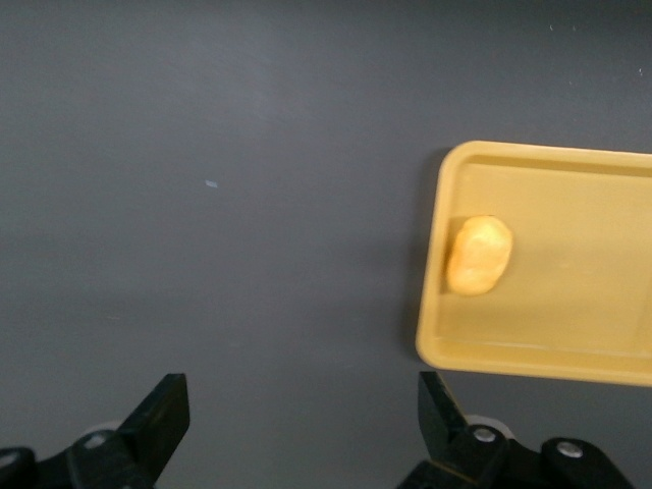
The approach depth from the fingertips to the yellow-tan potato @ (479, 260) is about 0.251 m.
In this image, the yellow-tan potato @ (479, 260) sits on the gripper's right.
